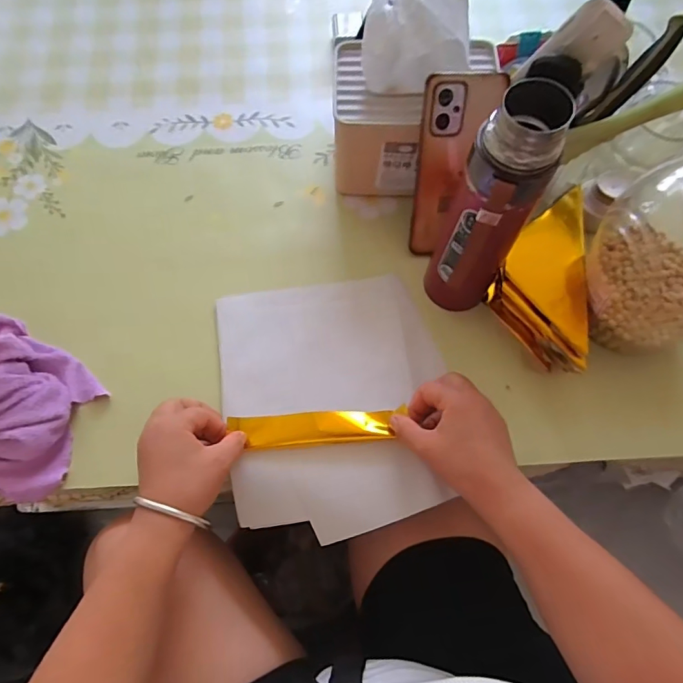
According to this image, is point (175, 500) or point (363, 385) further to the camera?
point (363, 385)

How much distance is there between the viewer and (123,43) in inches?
26.43

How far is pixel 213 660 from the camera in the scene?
0.389m

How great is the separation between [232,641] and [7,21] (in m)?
0.863

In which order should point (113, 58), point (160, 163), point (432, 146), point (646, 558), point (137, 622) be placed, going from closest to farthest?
1. point (137, 622)
2. point (432, 146)
3. point (160, 163)
4. point (113, 58)
5. point (646, 558)

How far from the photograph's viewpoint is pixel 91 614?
0.988ft

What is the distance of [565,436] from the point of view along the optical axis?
1.525ft

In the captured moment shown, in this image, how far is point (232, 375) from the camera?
1.526 ft

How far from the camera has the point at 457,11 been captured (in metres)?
0.468

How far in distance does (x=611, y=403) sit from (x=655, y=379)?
5.0cm

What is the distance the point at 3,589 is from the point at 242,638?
560 mm

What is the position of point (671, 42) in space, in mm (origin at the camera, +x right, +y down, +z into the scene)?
(281, -249, 444)

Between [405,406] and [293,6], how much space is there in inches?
23.62

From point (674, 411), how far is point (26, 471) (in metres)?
0.642

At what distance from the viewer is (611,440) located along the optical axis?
18.53 inches

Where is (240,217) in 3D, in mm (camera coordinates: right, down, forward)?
(-121, -142, 565)

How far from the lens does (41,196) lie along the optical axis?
0.562 meters

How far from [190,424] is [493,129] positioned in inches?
12.54

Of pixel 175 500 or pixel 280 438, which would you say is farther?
pixel 280 438

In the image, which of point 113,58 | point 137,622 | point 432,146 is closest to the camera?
point 137,622

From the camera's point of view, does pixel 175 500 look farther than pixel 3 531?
No

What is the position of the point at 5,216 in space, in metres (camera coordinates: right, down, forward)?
(-0.397, -0.142, 0.549)

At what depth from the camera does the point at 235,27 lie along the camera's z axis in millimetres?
692
